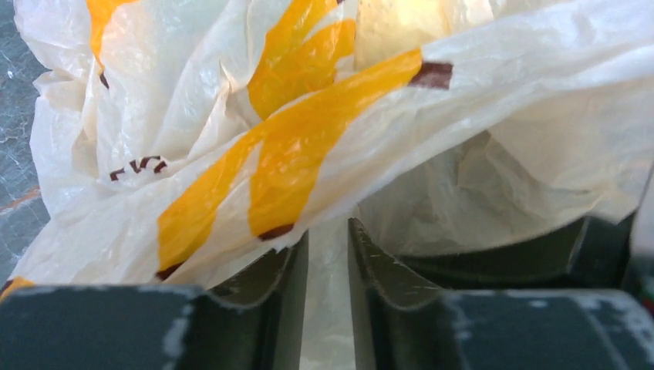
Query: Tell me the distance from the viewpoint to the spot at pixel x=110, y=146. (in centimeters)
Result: 13.3 centimeters or so.
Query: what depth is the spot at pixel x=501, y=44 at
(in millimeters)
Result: 106 millimeters from the camera.
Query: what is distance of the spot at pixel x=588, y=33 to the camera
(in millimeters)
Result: I'd estimate 111 millimeters.
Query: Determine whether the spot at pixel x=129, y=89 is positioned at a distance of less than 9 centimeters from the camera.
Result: no
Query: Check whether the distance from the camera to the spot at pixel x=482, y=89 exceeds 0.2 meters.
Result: no
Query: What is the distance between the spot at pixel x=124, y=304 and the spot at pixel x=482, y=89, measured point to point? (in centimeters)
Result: 10.9 centimeters or so.
